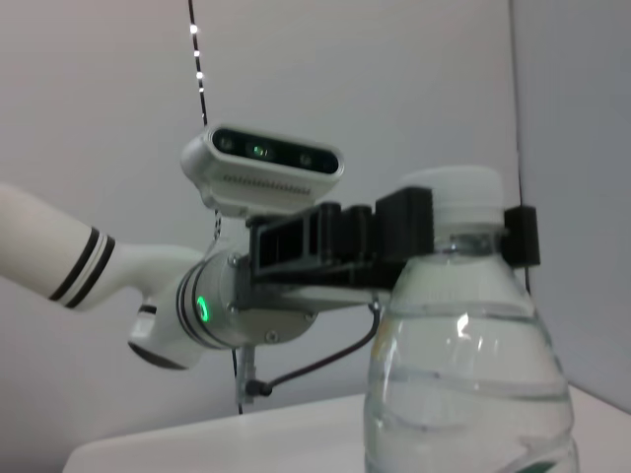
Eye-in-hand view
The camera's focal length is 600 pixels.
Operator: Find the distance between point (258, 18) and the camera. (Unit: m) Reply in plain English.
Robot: Point (258, 18) sits about 0.712 meters away.
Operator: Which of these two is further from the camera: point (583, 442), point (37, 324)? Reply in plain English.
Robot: Point (37, 324) lies farther out.
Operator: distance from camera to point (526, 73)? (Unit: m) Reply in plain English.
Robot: Its depth is about 0.765 meters.
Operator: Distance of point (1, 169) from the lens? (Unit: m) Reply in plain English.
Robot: Point (1, 169) sits about 0.665 meters away.
